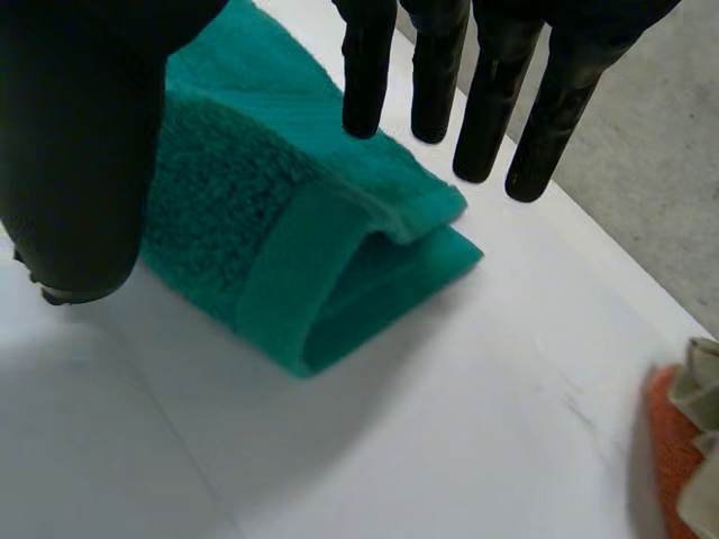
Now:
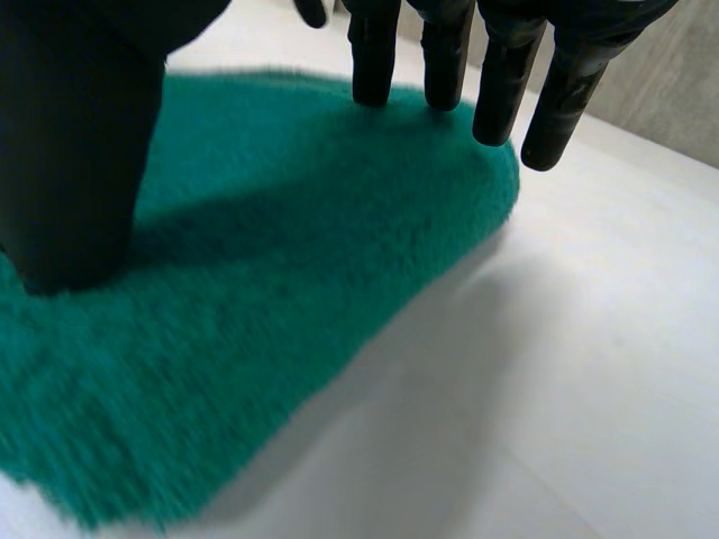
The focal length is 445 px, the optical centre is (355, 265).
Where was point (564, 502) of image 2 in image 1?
out of view
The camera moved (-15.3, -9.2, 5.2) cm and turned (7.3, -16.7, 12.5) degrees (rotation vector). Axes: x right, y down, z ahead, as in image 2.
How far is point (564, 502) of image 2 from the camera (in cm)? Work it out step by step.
Match in image 1: out of view, so can't triangulate
Depth by eye ≈ 12.1 cm
